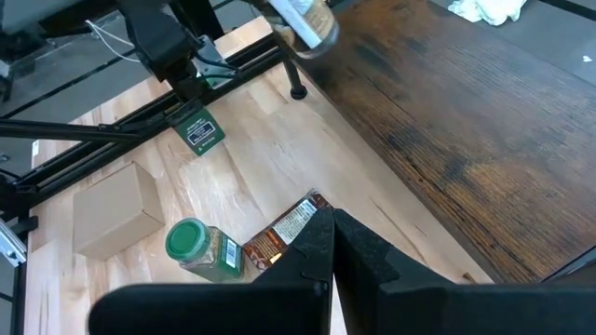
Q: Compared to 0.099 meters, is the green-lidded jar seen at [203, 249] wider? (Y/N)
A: N
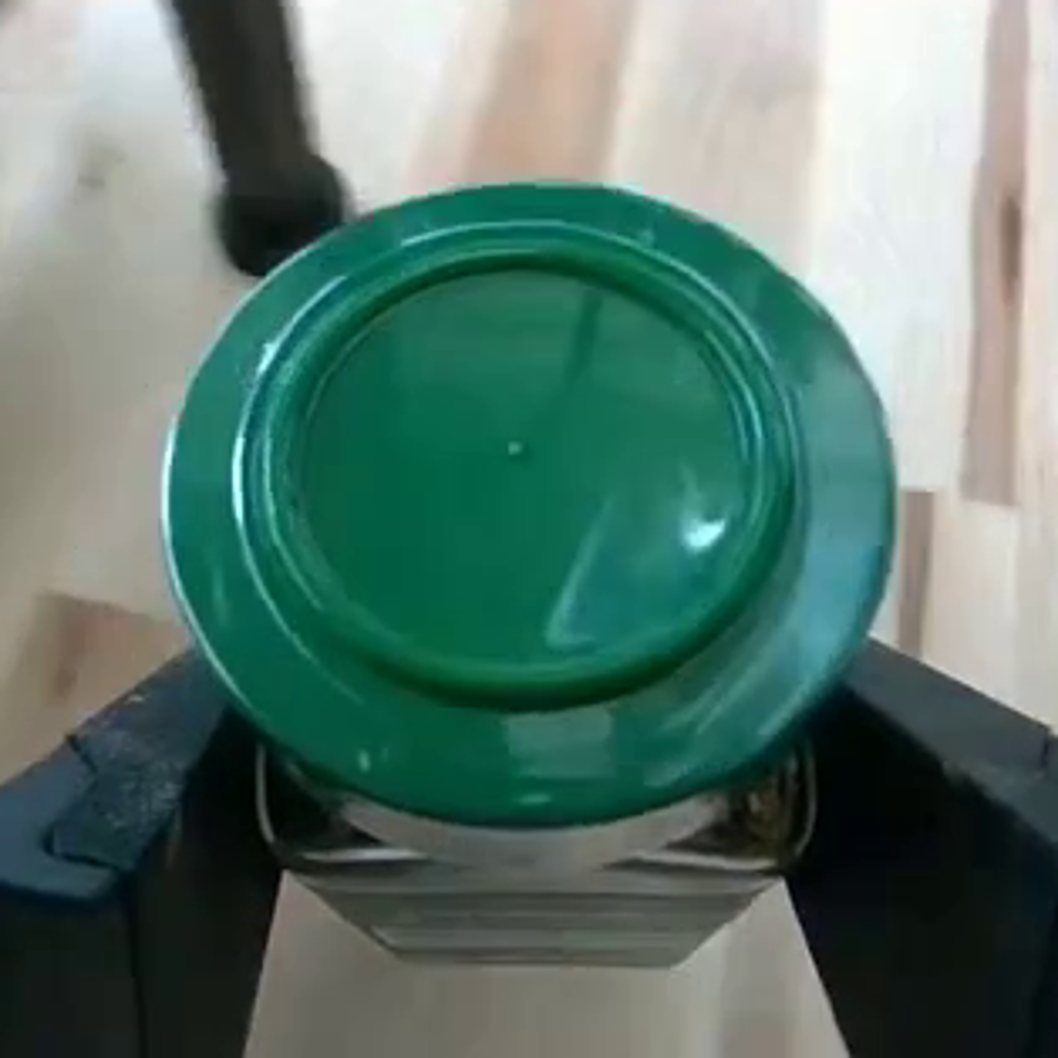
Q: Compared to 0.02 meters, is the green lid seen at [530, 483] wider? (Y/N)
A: Y
